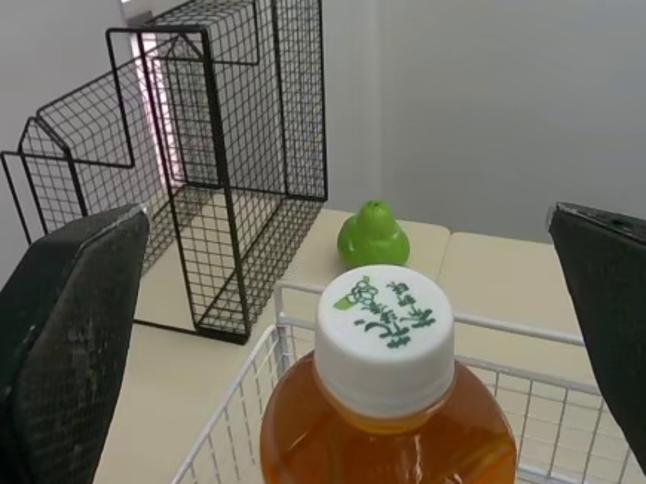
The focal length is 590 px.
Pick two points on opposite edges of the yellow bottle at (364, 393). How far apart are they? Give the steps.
True size: about 5.2 cm
Edge pixels: (273, 393), (489, 393)
Size in pixels = 489 - 273 = 216 px
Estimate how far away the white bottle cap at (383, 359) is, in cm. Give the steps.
True size: about 3.2 cm
Edge pixels: (383, 266), (383, 419)
Size in pixels = 419 - 266 = 153 px
Depth = focal length * true size / size in pixels = 590 * 3.2 / 153 = 12.3 cm
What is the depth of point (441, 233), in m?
0.637
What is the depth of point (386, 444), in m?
0.122
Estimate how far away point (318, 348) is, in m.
0.122
